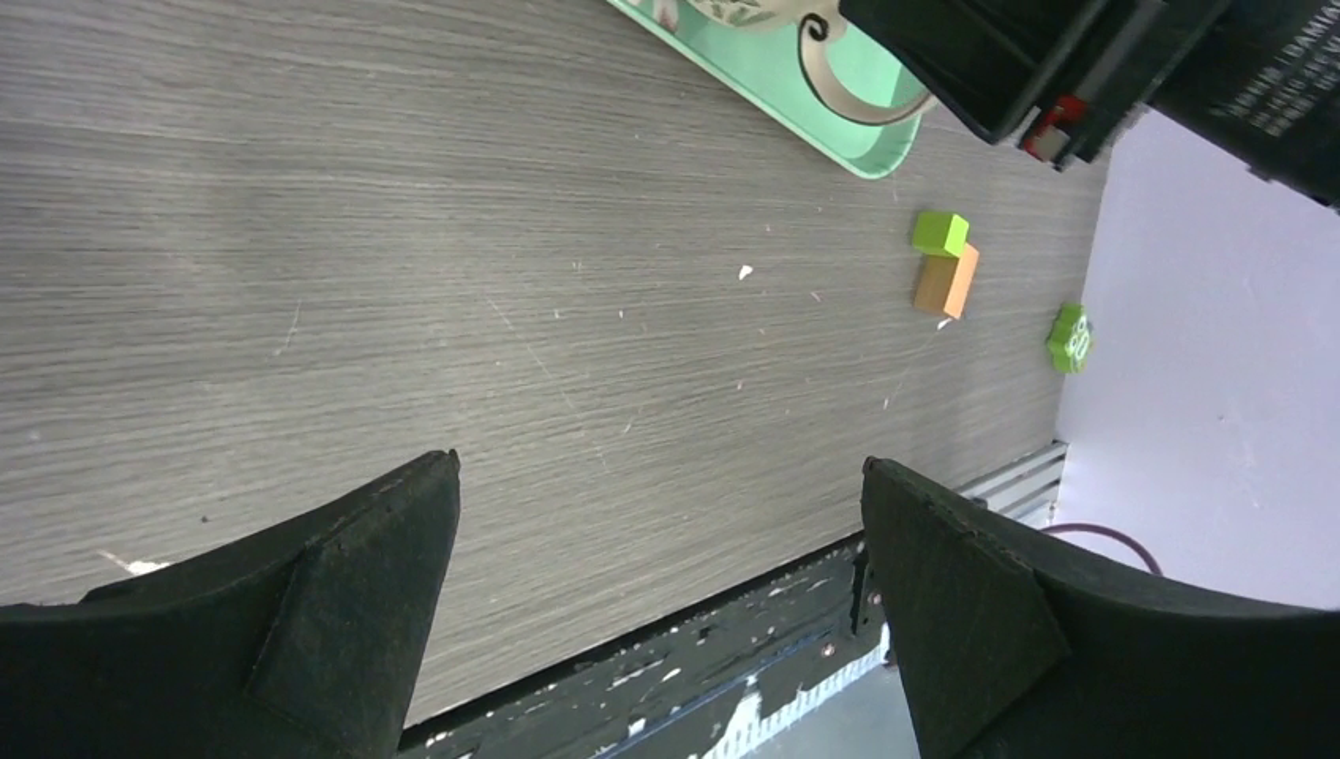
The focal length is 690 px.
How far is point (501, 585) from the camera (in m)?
0.306
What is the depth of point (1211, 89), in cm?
17.4
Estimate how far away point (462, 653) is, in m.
0.300
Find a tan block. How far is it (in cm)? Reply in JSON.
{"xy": [947, 272], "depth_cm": 46.8}
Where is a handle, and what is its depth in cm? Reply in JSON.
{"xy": [820, 30], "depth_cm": 26.2}
